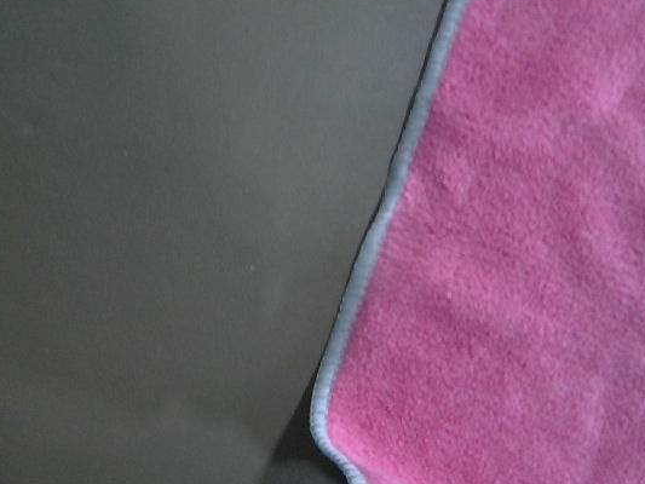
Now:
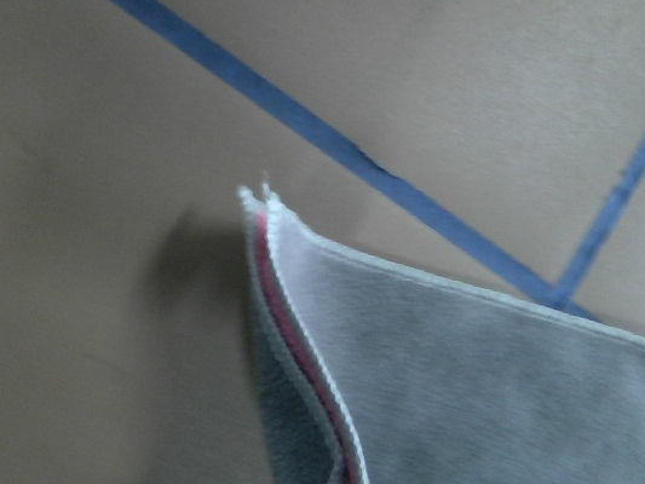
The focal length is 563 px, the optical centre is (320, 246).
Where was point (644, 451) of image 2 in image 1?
out of view
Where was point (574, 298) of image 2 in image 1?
out of view
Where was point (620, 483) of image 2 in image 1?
out of view
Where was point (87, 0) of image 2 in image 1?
out of view
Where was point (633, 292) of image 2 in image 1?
out of view
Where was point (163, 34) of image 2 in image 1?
out of view
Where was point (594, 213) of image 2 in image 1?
out of view
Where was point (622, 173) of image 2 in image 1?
out of view
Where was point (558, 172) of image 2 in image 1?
out of view
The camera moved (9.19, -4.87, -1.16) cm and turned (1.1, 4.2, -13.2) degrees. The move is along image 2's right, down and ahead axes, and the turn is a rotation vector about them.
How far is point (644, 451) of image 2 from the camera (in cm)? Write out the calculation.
Match in image 1: out of view, so can't triangulate
Depth by eye ≈ 25.7 cm
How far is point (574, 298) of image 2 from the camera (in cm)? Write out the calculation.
Match in image 1: out of view, so can't triangulate
Depth by eye ≈ 24.8 cm
